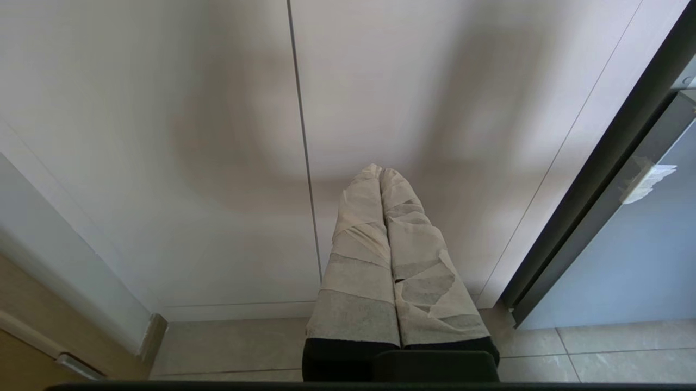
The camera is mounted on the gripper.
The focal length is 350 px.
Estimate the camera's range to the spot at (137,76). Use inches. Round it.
18 in
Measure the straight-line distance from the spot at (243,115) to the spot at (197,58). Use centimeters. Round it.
10 cm
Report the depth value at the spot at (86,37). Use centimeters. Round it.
42 cm
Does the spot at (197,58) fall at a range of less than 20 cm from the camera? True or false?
false
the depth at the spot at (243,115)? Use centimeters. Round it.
52 cm
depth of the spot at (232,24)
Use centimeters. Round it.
42 cm
